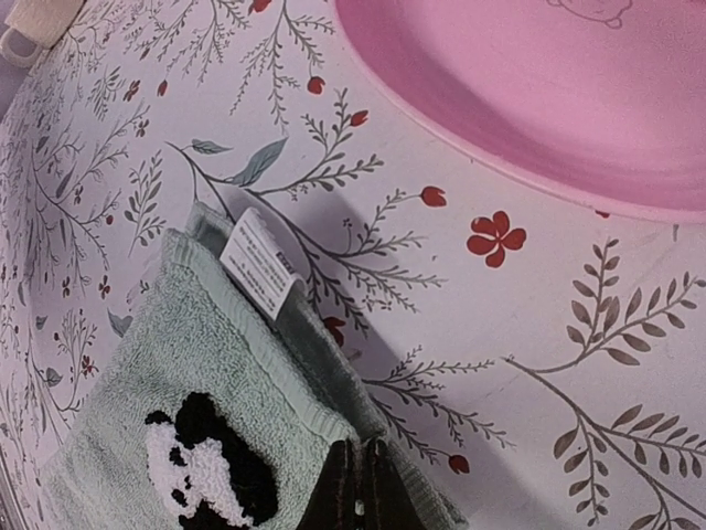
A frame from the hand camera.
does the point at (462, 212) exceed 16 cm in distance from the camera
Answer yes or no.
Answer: No.
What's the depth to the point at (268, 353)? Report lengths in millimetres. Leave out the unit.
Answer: 113
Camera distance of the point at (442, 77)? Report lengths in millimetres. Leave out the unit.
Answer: 112
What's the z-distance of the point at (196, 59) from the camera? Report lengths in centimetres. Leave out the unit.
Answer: 18
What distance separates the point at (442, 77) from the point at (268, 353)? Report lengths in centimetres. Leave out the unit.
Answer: 11
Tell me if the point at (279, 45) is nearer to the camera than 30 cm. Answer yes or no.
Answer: Yes.
